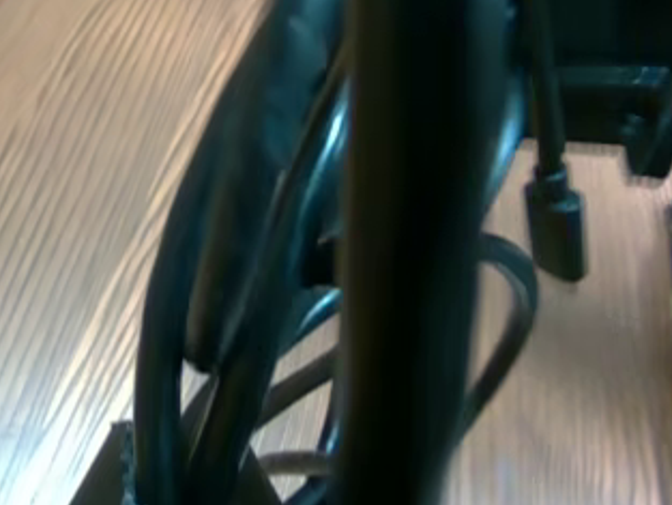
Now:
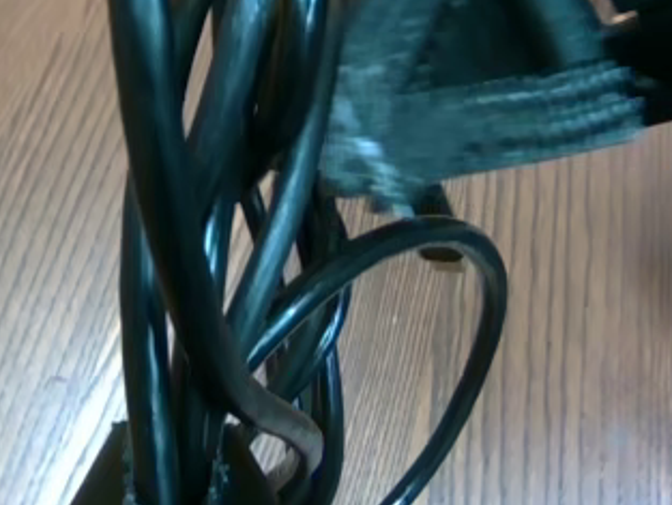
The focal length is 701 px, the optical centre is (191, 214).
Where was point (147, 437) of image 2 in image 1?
on the gripper
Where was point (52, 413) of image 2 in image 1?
[4, 462]
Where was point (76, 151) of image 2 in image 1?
[29, 226]
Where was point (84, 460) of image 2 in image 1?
out of view
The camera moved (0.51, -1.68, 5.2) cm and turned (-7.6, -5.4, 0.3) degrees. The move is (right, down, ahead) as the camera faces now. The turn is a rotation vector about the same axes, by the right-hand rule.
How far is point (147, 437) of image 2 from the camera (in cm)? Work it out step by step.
Match in image 1: it moves with the camera, so can't triangulate
Depth by eye ≈ 7.8 cm
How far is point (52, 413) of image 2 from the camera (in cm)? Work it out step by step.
Match in image 1: (4, 462)
Lens distortion: small
Corrected for the turn = (4, 462) rotated by (7.6, 5.4, -0.3) degrees = (80, 358)
Parallax in y = 358 − 413 = -55 px
Pixels from centre = 358 − 214 = 144 px
Depth = (focal length × move down − pixels from centre × move ahead) ÷ parallax = (701 × (-1.68) − 144 × 5.2) ÷ (-55) = (-1177.68 − 748.8) ÷ (-55) = -1926.48 ÷ (-55) = 35.0 cm
